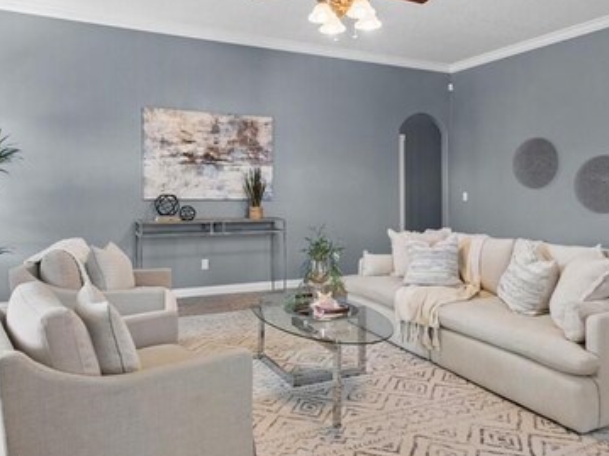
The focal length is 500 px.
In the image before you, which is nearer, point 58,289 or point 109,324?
point 109,324

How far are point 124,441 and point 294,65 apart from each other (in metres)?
5.15

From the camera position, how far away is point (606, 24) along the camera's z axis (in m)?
5.12

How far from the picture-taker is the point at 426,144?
26.6ft

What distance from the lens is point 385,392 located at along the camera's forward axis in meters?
3.11

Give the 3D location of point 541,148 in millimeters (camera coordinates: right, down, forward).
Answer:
(2797, -959, 5921)

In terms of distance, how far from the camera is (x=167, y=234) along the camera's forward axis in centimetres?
547

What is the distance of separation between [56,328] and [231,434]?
76 cm

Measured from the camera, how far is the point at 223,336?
13.8 feet

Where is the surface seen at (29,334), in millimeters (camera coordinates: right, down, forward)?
(-935, 358, 1712)

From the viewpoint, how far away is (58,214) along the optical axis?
16.3 ft

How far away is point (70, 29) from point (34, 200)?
1758 mm

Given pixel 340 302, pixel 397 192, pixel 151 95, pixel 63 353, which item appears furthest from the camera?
pixel 397 192

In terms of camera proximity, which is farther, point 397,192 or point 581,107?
point 397,192

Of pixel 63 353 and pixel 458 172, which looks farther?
pixel 458 172

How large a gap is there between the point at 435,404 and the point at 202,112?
3944mm

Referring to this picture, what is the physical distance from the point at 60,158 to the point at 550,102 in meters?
5.43

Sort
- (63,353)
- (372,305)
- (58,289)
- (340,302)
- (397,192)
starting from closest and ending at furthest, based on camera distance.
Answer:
(63,353) → (58,289) → (340,302) → (372,305) → (397,192)

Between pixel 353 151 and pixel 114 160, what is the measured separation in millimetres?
2982

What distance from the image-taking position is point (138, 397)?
1.71 meters

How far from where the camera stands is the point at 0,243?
475 centimetres

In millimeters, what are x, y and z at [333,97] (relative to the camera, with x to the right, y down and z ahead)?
(365, -1691, 6326)

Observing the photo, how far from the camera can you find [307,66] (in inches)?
241
